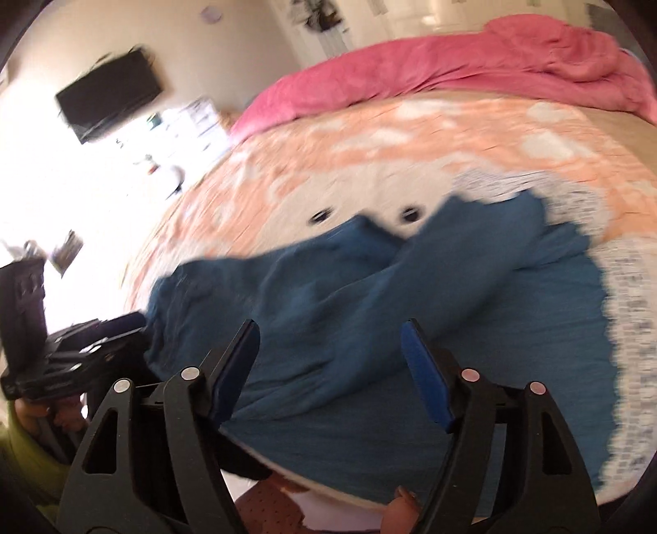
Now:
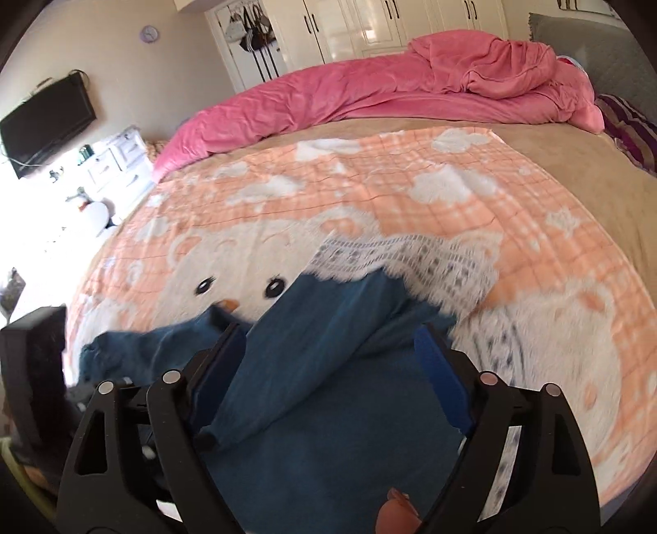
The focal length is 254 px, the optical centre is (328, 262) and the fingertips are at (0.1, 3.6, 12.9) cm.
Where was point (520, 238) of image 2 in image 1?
[619, 193]
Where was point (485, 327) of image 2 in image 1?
[611, 252]
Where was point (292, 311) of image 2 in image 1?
[450, 223]
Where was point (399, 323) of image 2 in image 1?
[547, 240]
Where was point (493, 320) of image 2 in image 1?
[616, 247]
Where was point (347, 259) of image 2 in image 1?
[488, 188]
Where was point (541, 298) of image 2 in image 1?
[645, 240]
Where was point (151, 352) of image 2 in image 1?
[259, 276]
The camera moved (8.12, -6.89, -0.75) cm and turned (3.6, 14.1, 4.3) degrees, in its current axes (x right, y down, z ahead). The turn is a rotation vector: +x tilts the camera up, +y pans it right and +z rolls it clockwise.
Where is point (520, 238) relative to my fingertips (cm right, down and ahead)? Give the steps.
In image 1: (619, 193)
Lens distortion: too large to triangulate
Depth ≈ 23.2 cm
Right of the camera ≈ 22.3 cm
Down from the camera ≈ -2.8 cm
From the fingertips = (right, down, depth) - fingertips = (22.3, -2.8, 23.2) - (0.1, 3.6, 12.9) = (22.2, -6.4, 10.3) cm
Between the fingers? no
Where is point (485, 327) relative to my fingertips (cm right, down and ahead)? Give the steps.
In image 1: (611, 252)
Lens distortion: too large to triangulate
Depth ≈ 17.9 cm
Right of the camera ≈ 13.3 cm
Down from the camera ≈ 5.5 cm
From the fingertips = (right, down, depth) - fingertips = (13.3, 5.5, 17.9) - (0.1, 3.6, 12.9) = (13.2, 1.9, 5.0) cm
Between the fingers? no
